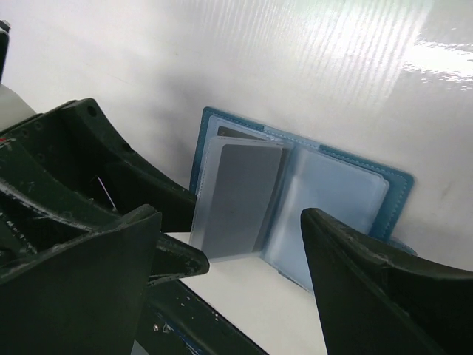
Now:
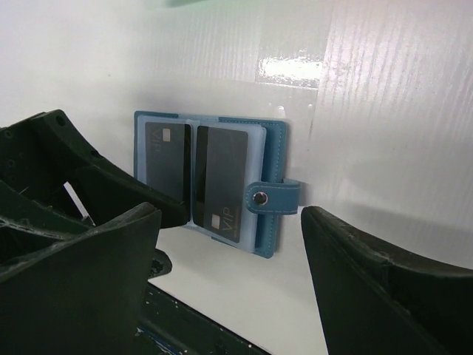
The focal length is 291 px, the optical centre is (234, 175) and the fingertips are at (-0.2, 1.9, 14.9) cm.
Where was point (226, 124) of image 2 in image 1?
[334, 159]
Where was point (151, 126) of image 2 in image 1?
[227, 133]
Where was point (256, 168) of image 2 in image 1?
[367, 219]
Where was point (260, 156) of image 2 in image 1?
[375, 209]
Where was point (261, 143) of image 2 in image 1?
[381, 196]
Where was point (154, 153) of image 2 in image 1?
[226, 164]
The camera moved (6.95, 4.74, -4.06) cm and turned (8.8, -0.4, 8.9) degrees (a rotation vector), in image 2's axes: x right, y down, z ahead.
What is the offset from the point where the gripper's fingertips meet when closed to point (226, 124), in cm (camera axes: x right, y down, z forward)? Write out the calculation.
Match in image 1: (334, 159)
Lens distortion: small
Without the rotation = (334, 159) rotated by (-8.8, 0.4, -8.9) degrees = (336, 188)
Shift in x = 336 - 226 = 110 px
Pixels from centre = 336 - 234 = 102 px
Depth = (focal length × move right - pixels from centre × move ahead) / shift = (291 × 6.95 - 102 × (-4.06)) / 110 = (2022.45 - (-414.12)) / 110 = 2436.57 / 110 = 22.2 cm
Right of the camera = (x - centre x) × depth / focal length = (226 - 234) × 22.2 / 291 = -0.6 cm
Down from the camera = (y - centre y) × depth / focal length = (124 - 175) × 22.2 / 291 = -3.9 cm
From the fingertips = (right, down, depth) - fingertips = (-0.6, -3.9, 22.2) - (-0.2, 1.9, 14.9) = (-0.4, -5.8, 7.3) cm
Is that point where the fingertips would close? no
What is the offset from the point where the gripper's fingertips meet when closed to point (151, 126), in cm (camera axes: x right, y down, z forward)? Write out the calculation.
Match in image 1: (227, 133)
Lens distortion: small
Without the rotation = (227, 133) rotated by (-8.8, 0.4, -8.9) degrees = (226, 179)
Shift in x = 226 - 151 = 75 px
Pixels from centre = 226 - 234 = -8 px
Depth = (focal length × move right - pixels from centre × move ahead) / shift = (291 × 6.95 - (-8) × (-4.06)) / 75 = (2022.45 - 32.48) / 75 = 1989.97 / 75 = 26.5 cm
Right of the camera = (x - centre x) × depth / focal length = (151 - 234) × 26.5 / 291 = -7.6 cm
Down from the camera = (y - centre y) × depth / focal length = (126 - 175) × 26.5 / 291 = -4.5 cm
From the fingertips = (right, down, depth) - fingertips = (-7.6, -4.5, 26.5) - (-0.2, 1.9, 14.9) = (-7.4, -6.4, 11.6) cm
Is that point where the fingertips would close? no
